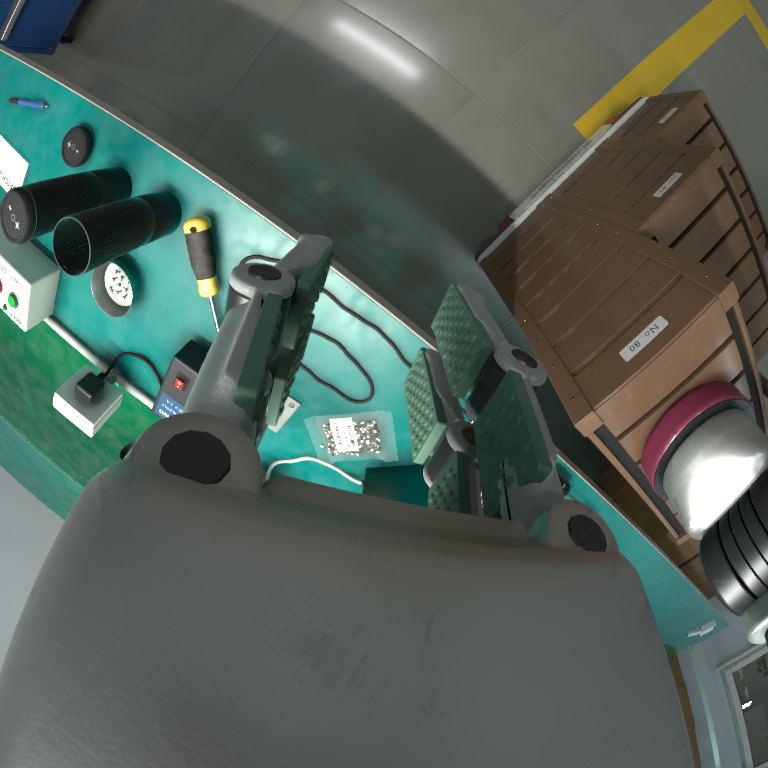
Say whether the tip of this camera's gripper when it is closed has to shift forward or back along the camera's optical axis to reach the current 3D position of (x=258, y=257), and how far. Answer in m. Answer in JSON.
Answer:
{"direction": "forward", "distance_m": 0.276}

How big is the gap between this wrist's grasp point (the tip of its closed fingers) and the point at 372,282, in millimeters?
1100

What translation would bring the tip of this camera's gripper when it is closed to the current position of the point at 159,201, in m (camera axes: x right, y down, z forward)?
(-0.252, -0.193, 0.207)

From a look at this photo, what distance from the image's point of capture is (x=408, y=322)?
0.461 metres

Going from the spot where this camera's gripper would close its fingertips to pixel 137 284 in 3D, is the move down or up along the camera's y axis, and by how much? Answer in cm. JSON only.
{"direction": "up", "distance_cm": 12.2}

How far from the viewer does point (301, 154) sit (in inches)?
37.81

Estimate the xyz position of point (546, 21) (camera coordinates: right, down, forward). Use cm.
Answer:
(48.6, -108.4, 65.3)

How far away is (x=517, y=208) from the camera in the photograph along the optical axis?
94.4 centimetres

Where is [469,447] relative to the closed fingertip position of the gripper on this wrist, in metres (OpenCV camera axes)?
(0.029, 0.034, -0.022)

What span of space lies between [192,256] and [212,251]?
2.5 cm

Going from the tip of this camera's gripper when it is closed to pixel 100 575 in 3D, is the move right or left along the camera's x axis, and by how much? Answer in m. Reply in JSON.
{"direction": "left", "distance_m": 0.019}

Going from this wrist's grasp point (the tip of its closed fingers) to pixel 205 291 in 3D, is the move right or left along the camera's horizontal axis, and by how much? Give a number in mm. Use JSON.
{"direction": "left", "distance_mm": 215}

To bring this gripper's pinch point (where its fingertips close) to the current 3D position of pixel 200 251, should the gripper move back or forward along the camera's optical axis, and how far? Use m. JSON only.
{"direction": "forward", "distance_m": 0.250}

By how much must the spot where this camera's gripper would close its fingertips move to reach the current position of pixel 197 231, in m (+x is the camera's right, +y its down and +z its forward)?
(-0.209, -0.159, 0.235)

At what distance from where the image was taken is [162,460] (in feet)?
0.114

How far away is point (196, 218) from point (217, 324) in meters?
0.143

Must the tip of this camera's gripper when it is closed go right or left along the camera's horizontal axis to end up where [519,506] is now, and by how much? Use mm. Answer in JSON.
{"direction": "right", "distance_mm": 28}

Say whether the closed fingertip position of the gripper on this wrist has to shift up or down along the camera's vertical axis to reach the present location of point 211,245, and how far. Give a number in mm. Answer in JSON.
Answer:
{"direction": "up", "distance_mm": 148}

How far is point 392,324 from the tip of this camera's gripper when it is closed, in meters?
0.327
